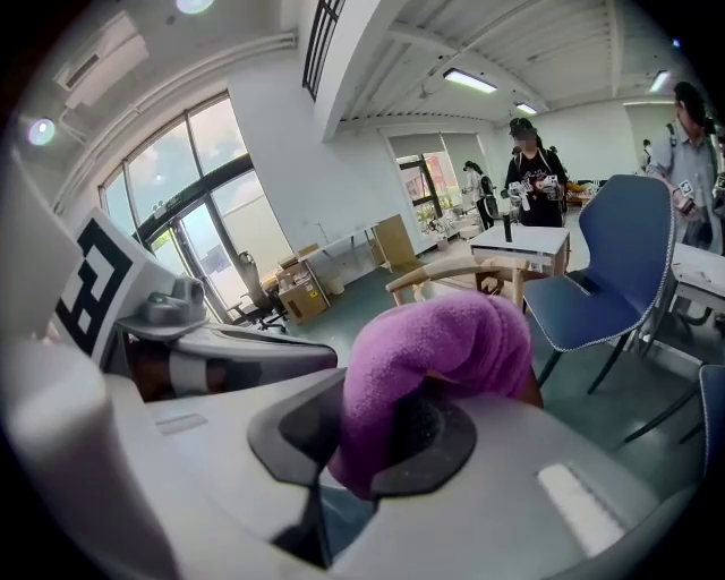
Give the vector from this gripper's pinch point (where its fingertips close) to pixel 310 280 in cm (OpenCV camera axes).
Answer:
(-69.0, -15.0, 199.2)

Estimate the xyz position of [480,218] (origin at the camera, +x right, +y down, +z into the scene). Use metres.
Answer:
(2.350, -1.439, 3.001)

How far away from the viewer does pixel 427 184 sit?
341.8 cm

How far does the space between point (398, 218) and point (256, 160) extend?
2.597 m

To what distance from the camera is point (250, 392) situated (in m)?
0.057

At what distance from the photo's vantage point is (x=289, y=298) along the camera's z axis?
6.693 ft

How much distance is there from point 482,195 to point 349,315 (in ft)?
11.201

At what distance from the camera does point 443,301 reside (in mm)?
73

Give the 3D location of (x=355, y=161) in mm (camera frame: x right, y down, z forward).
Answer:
(-193, -2184, 2562)

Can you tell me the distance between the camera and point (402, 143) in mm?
2921

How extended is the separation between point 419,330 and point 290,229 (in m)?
2.864

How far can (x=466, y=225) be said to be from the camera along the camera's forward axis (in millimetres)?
3431

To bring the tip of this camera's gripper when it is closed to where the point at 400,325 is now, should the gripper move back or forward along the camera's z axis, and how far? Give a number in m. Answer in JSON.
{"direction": "back", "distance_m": 0.032}

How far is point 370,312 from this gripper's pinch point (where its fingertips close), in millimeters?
1743

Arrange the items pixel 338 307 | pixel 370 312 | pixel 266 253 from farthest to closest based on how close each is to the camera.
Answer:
1. pixel 266 253
2. pixel 338 307
3. pixel 370 312

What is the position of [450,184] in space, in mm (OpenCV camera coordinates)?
(2073, -2572, 3615)

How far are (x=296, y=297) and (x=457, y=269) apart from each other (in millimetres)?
1982

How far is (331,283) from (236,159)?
276.6cm

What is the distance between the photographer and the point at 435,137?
314.7cm

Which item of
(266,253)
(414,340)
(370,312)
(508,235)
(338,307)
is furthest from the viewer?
(266,253)

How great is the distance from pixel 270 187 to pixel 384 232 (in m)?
2.039

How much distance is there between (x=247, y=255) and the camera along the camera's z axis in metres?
1.953

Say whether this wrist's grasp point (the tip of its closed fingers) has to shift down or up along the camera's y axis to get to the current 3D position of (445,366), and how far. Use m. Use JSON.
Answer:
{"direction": "up", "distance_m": 0.021}

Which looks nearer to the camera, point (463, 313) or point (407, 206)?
point (463, 313)

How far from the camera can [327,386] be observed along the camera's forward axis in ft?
0.242

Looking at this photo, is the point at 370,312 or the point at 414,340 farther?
the point at 370,312

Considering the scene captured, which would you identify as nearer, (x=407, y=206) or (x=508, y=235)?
(x=508, y=235)
